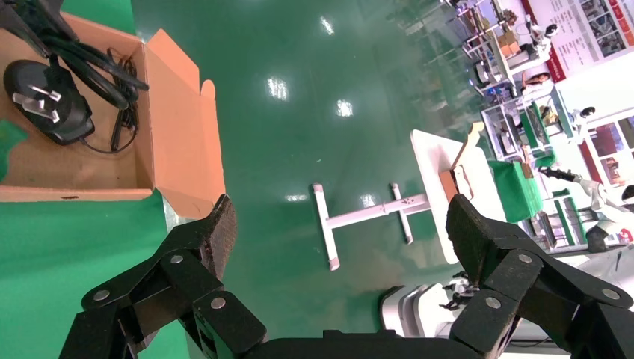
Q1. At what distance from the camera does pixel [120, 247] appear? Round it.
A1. 44 cm

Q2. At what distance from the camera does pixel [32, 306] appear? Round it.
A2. 36 cm

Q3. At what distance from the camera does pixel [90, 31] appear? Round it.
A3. 45 cm

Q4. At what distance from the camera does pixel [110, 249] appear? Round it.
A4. 43 cm

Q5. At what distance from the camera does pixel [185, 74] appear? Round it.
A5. 62 cm

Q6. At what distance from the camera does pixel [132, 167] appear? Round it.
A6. 48 cm

